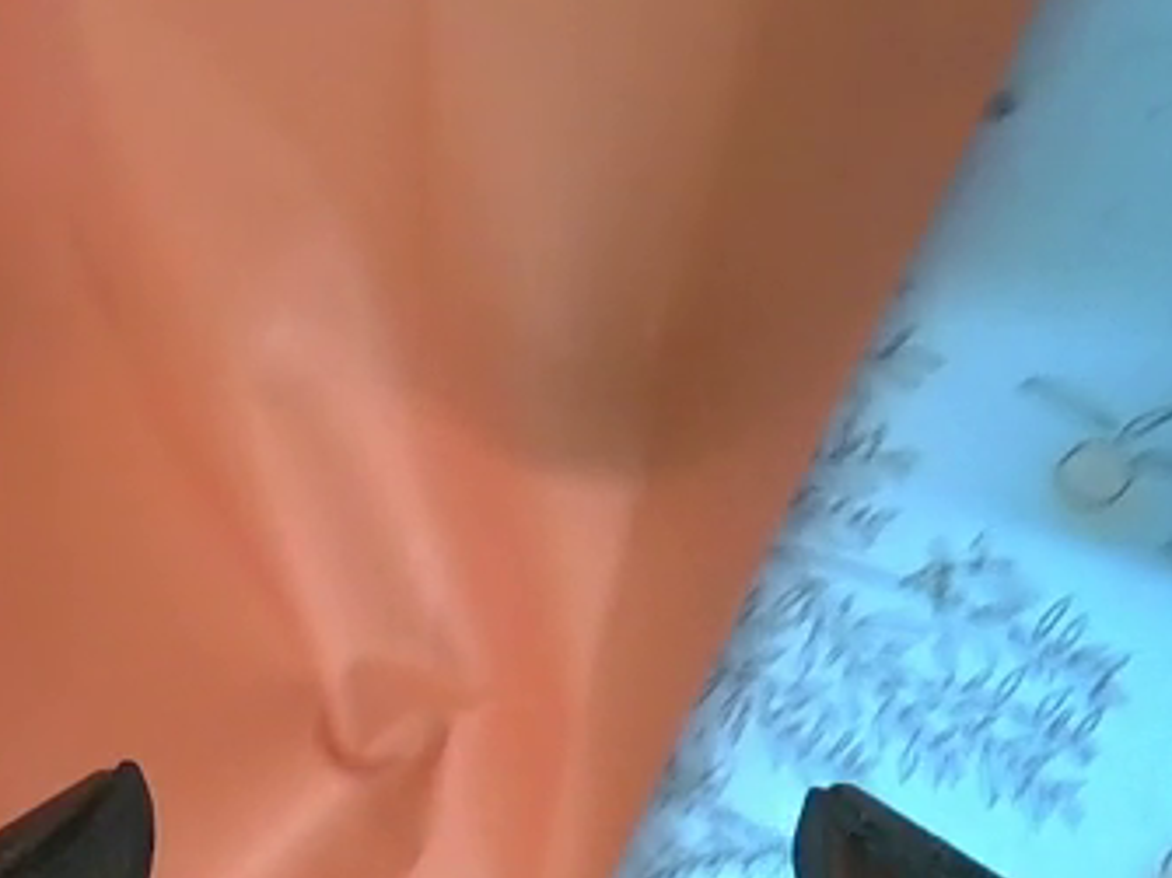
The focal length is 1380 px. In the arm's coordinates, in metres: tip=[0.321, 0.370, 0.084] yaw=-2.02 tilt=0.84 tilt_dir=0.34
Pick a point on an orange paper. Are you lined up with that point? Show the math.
Orange paper: at (397, 201)
Going straight down, the gripper lands at: (769, 654)
Error right in the image ≈ -0.061 m
Error up in the image ≈ 0.063 m
Image right, in the arm's axes = (cos(yaw), sin(yaw)) = (cos(-2.02), sin(-2.02)) = (-0.434, -0.901)
Image up, in the arm's axes = (-sin(yaw), cos(yaw)) = (0.901, -0.434)
Move = error right · image right + error up · image up = -0.061 · (-0.434, -0.901) + 0.063 · (0.901, -0.434) = (0.083, 0.028) m
Goal = tip + move = (0.321, 0.370) + (0.083, 0.028) = (0.404, 0.398) m
Length of the move = √(0.083² + 0.028²) = 0.088 m
Lined up (within 0.02 m)? 0.088 ≥ 0.02, so no
